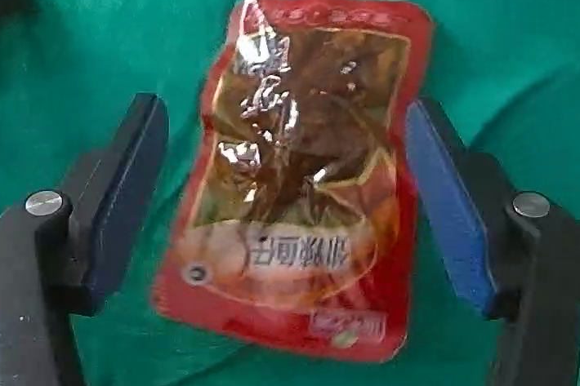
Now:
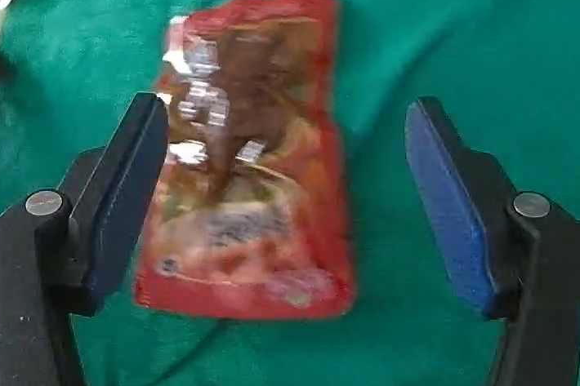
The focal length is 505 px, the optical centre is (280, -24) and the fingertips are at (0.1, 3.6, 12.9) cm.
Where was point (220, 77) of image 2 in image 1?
[292, 80]
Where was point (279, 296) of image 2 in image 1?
[323, 332]
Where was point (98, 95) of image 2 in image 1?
[136, 62]
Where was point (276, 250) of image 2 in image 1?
[328, 282]
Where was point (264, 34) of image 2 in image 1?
[347, 42]
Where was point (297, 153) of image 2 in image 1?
[372, 184]
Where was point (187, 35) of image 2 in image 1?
[254, 21]
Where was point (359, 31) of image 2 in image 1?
[450, 62]
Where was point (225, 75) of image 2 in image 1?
[299, 79]
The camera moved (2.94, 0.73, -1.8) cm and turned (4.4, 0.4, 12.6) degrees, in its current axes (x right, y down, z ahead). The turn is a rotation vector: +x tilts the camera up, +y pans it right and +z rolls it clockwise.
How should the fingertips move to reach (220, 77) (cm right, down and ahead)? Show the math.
Match in image 1: (292, 80)
Lens distortion: small
Without the rotation = (292, 80) rotated by (-4.4, -0.4, -12.6) degrees = (316, 116)
Parallax in x = 316 - 220 = 96 px
Pixels from centre = 316 - 280 = 36 px
Depth = (focal length * move right - pixels from centre * move ahead) / parallax = (505 * 2.94 - 36 * (-1.8)) / 96 = (1484.7 - (-64.8)) / 96 = 1549.5 / 96 = 16.1 cm
Right of the camera = (x - centre x) * depth / focal length = (220 - 280) * 16.1 / 505 = -1.9 cm
Down from the camera = (y - centre y) * depth / focal length = (77 - (-24)) * 16.1 / 505 = 3.2 cm
From the fingertips = (right, down, depth) - fingertips = (-1.9, 3.2, 16.1) - (0.1, 3.6, 12.9) = (-2.0, -0.4, 3.2) cm
Would closing now pinch that exact spot? no
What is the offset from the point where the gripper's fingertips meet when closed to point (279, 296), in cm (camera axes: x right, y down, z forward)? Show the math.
Match in image 1: (323, 332)
Lens distortion: too large to triangulate
Depth: about 11.4 cm
Right of the camera: about 0.0 cm
Down from the camera: about 8.5 cm
From the fingertips = (right, down, depth) - fingertips = (0.0, 8.5, 11.4) - (0.1, 3.6, 12.9) = (-0.1, 4.9, -1.5) cm
Would closing now pinch that exact spot? no
